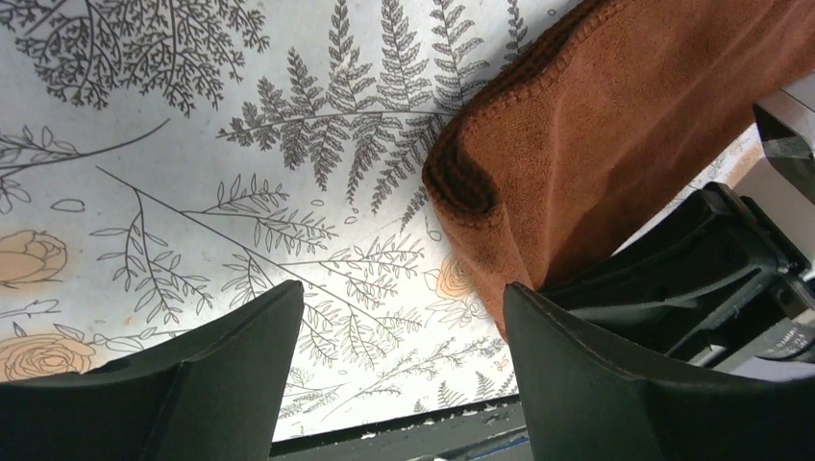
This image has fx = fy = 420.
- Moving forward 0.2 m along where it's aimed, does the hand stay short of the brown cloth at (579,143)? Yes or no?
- no
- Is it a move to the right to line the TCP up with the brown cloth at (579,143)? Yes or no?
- yes
